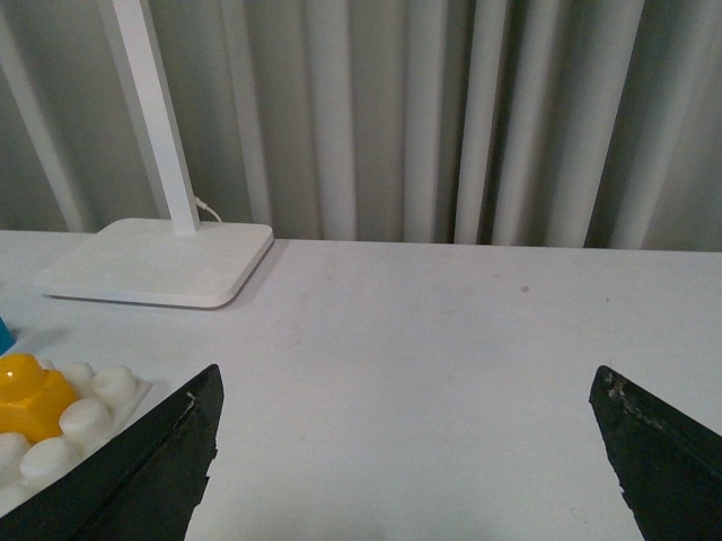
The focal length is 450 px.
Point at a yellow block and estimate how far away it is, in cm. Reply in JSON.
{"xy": [26, 395], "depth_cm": 25.8}
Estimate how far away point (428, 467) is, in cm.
27.7
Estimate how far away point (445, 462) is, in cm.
27.9
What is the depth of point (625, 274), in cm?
46.7
